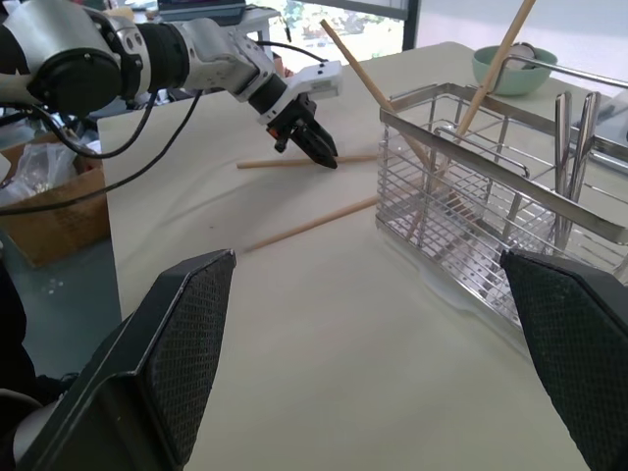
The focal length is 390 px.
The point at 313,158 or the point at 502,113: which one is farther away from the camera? The point at 313,158 is the more distant one.
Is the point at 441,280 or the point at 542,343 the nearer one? The point at 542,343 is nearer the lens.
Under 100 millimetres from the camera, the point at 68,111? no
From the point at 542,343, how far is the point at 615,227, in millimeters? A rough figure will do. Estimated: 150 millimetres.
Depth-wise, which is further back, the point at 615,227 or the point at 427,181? Looks like the point at 427,181.
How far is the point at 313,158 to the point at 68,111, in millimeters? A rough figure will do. I'd say 284 millimetres.
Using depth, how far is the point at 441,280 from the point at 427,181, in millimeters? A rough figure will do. About 97 millimetres, straight-line.
